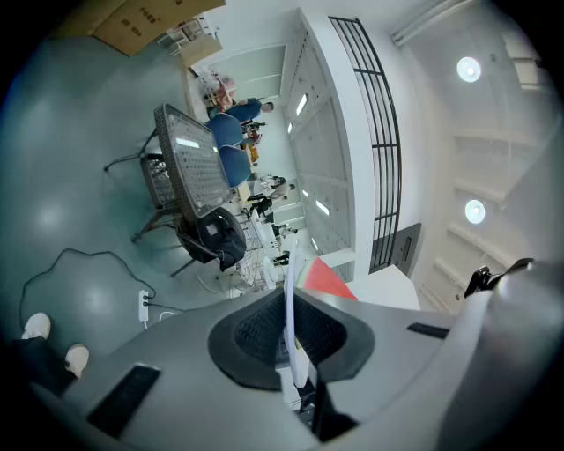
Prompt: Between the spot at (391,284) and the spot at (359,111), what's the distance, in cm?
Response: 370.2 cm.

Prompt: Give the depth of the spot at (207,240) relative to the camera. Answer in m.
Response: 0.862 m.

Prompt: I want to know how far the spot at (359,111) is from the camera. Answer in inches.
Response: 61.2 in.

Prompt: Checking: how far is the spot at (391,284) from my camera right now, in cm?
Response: 254.0 cm.

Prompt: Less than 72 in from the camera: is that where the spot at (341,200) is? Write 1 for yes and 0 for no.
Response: 0

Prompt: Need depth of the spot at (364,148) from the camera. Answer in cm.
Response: 181.3 cm.

